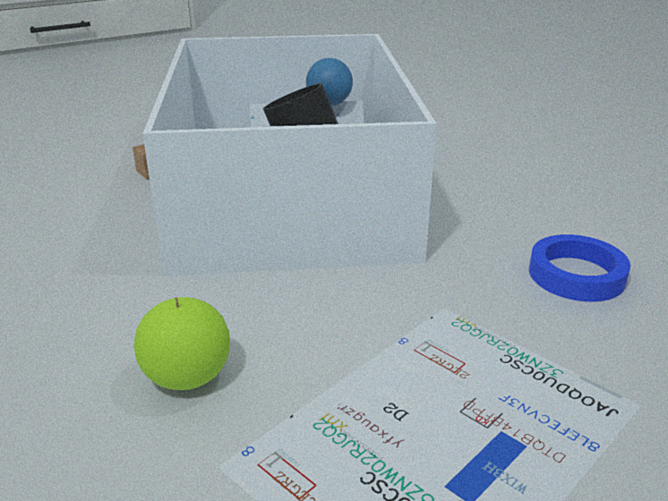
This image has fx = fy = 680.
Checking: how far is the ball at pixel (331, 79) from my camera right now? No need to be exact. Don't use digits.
ninety-three centimetres

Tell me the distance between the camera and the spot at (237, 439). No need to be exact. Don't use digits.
fifty-six centimetres

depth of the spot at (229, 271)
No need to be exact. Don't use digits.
seventy-eight centimetres

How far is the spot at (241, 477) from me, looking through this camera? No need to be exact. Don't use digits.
fifty-two centimetres

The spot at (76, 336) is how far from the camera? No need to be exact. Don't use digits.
sixty-seven centimetres

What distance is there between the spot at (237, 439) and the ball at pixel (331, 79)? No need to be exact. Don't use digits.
fifty-five centimetres

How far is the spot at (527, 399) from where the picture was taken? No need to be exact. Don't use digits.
sixty centimetres

